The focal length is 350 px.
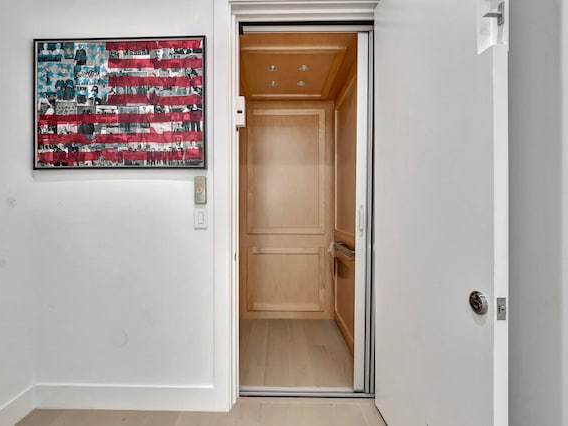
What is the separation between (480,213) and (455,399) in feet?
1.93

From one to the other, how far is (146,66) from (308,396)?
2081mm

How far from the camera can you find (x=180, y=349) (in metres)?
1.95

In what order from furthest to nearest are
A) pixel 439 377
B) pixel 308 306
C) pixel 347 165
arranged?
pixel 308 306 → pixel 347 165 → pixel 439 377

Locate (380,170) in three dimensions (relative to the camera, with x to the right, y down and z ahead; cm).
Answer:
(52, -23, 189)

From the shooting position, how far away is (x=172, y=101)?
6.31 ft

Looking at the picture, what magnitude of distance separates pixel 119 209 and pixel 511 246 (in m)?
1.83

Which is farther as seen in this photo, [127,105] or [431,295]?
[127,105]

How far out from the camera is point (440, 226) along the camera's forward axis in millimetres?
1203

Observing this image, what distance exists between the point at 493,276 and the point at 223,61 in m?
1.66

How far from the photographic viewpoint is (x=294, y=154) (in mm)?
3714

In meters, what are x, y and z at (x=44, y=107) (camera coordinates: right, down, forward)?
(-1.33, -0.58, 1.94)

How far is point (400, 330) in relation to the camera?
1.58 meters

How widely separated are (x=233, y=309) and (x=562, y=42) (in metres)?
1.76

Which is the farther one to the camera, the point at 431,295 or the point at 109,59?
the point at 109,59

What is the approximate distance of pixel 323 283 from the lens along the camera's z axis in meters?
3.70

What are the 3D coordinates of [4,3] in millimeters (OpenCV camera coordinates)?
(-1423, -1066, 1786)

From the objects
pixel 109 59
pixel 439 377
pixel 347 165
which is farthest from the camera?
pixel 347 165

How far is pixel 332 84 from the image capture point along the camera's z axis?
128 inches

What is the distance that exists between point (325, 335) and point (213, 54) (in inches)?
96.6

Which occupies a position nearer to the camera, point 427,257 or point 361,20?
point 427,257

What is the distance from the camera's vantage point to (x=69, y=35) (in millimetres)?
1945

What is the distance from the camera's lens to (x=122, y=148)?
1.94 metres
